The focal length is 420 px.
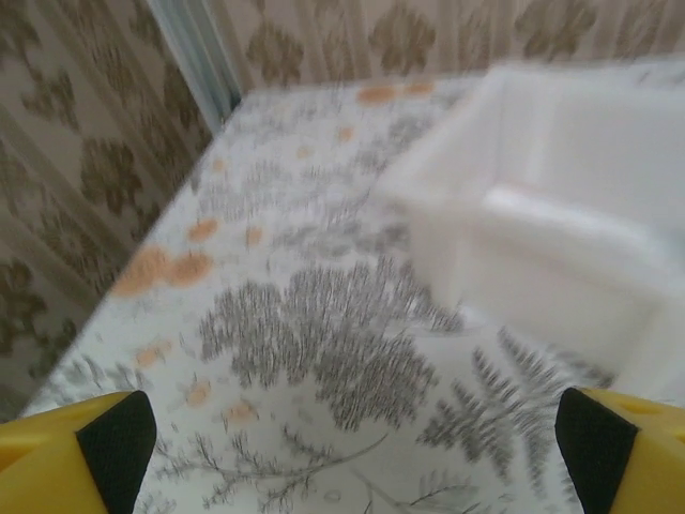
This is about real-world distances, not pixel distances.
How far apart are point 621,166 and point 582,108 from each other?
0.130 ft

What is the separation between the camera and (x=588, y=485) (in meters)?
0.08

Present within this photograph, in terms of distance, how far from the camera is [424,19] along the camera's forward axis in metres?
0.40

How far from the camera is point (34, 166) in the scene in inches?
11.94

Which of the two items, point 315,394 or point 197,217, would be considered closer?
point 315,394

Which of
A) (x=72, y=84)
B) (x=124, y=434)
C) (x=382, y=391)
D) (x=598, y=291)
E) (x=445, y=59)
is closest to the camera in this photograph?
(x=124, y=434)

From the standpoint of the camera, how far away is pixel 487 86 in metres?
0.23

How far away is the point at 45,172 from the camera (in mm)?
311

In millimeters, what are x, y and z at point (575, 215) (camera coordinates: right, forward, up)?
(141, 256, 26)

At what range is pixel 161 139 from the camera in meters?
0.43

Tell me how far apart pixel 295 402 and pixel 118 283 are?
0.563 ft

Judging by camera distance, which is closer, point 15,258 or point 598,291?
point 598,291

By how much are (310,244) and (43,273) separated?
0.21 metres

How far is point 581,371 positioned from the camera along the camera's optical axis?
19.3cm

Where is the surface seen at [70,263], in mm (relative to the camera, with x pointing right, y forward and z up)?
(-223, 333, -5)

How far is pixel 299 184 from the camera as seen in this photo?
331 mm

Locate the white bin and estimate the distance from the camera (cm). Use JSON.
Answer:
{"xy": [557, 215], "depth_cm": 25.9}

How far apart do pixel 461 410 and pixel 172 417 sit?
14.8cm
